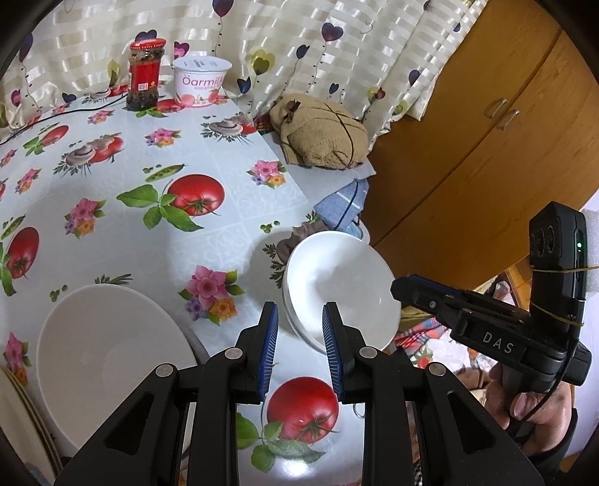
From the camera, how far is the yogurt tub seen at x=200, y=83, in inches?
11.6
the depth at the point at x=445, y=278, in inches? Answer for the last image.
31.0
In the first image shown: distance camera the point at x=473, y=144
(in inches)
21.4
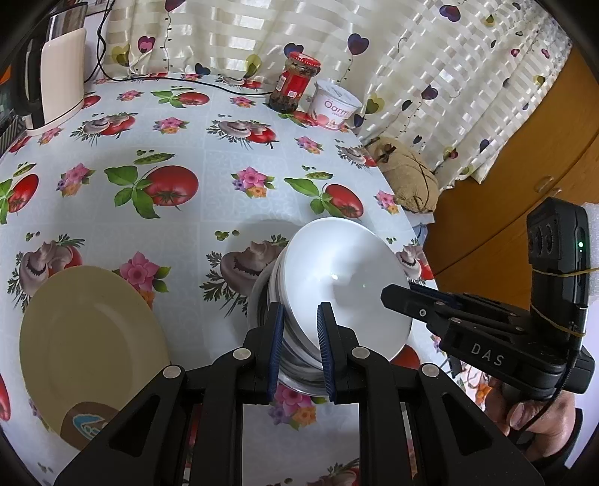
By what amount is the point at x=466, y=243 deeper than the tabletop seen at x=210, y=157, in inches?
20.8
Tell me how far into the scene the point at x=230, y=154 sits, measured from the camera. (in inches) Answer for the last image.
11.5
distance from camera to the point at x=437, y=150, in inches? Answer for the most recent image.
29.5
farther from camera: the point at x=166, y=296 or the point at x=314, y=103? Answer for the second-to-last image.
point at x=314, y=103
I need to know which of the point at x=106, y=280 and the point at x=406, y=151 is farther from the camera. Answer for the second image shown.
point at x=406, y=151
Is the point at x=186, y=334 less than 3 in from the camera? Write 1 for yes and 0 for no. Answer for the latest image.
0
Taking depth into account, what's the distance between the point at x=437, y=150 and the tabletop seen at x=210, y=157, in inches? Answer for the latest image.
34.7
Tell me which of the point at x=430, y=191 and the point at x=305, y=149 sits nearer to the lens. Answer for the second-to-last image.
point at x=305, y=149
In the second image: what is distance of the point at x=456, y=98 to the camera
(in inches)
21.6
